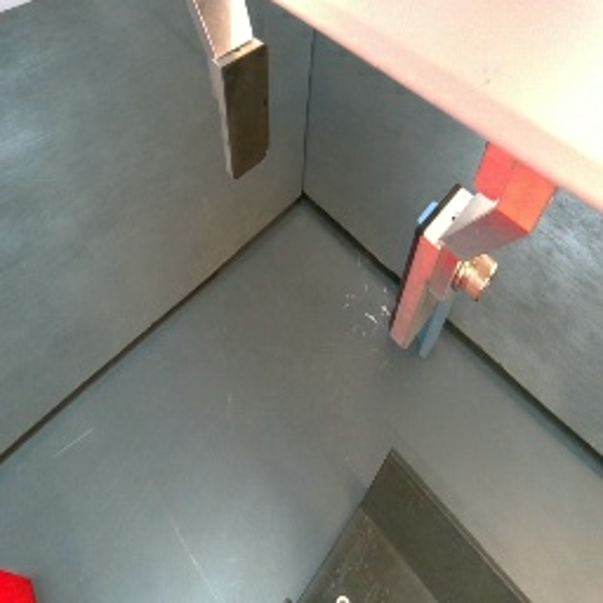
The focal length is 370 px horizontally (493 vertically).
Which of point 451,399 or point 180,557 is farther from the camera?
point 451,399

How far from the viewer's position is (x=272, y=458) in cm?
28.3

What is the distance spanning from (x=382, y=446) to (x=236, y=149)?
209 millimetres

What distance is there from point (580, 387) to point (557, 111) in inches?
11.36

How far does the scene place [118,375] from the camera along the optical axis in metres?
0.315

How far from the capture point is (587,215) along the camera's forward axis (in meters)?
0.280

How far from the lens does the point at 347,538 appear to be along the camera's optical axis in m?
0.251

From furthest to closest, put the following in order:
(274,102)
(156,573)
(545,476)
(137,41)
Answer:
(274,102), (137,41), (545,476), (156,573)

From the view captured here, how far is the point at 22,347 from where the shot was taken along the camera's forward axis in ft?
0.919

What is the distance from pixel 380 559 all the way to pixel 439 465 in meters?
0.073

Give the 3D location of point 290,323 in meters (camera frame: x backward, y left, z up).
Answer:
(-0.340, 0.003, -0.014)

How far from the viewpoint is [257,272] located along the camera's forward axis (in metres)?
0.368

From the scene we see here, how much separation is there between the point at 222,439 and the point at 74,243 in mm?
168

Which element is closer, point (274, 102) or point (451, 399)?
point (451, 399)

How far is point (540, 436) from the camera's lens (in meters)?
0.290

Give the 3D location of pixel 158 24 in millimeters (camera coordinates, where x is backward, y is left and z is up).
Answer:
(-323, 120, 185)

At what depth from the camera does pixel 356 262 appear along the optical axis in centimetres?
37.3

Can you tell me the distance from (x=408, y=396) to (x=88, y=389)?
26.9cm

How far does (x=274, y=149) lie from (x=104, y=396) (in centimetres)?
24.0

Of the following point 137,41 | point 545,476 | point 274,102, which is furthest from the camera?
point 274,102

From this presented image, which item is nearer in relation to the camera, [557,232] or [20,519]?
[20,519]

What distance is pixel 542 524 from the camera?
26.1cm

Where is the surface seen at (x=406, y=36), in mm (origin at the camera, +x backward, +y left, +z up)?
(-75, -23, 41)
